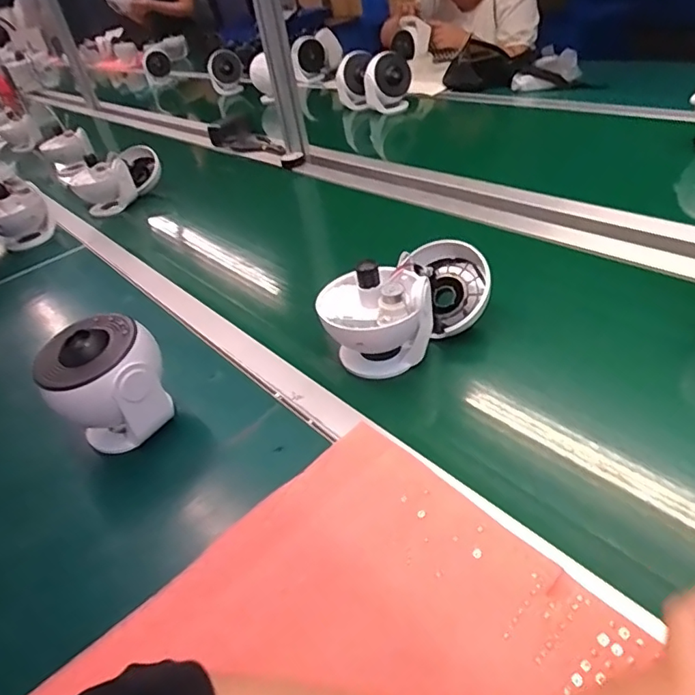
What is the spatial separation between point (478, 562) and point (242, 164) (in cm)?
114.1

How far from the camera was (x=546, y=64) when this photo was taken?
1.291 meters

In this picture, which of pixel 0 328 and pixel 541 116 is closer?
pixel 0 328

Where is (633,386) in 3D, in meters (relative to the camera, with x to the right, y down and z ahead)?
(0.357, 0.048, 0.674)

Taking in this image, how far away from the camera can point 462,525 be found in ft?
1.358

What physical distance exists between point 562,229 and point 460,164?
147.2cm

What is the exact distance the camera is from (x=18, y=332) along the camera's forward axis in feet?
2.831

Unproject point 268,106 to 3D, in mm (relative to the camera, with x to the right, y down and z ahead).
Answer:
(-257, -786, 1759)

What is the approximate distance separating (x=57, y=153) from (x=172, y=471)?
1.275 metres

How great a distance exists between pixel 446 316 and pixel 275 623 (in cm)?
37.3

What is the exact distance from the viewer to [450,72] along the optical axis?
4.860 feet

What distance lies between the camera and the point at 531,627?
35.1cm

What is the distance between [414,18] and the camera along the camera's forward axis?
1.639 metres

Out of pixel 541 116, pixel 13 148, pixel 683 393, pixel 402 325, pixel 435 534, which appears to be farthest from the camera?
pixel 541 116

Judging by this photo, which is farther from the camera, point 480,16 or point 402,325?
point 480,16

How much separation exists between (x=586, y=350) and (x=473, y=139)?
1.551 meters

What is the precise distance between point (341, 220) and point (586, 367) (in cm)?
74.5

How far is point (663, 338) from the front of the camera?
66.7 cm

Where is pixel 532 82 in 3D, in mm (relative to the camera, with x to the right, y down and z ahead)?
(453, -649, 1321)

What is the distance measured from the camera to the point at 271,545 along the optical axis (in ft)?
1.410

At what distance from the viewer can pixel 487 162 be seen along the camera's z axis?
2181 millimetres

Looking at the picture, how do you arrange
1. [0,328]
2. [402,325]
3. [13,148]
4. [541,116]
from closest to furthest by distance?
[402,325] < [0,328] < [13,148] < [541,116]

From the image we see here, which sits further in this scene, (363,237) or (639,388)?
(363,237)
